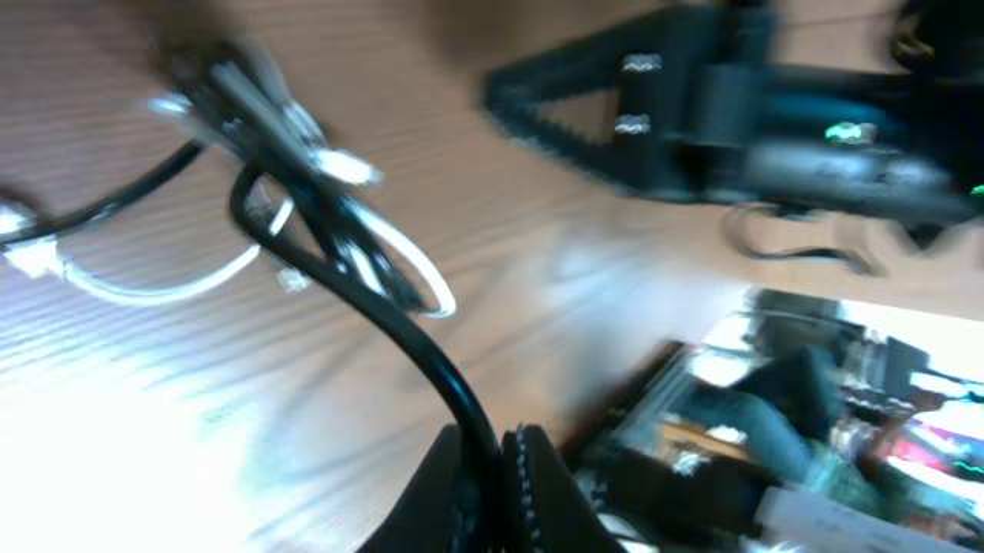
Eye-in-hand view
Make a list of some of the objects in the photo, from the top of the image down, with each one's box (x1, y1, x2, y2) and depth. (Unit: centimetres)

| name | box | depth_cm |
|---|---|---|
| white cable | [347, 198, 457, 318] | 31.7 |
| white cable | [60, 198, 294, 307] | 17.9 |

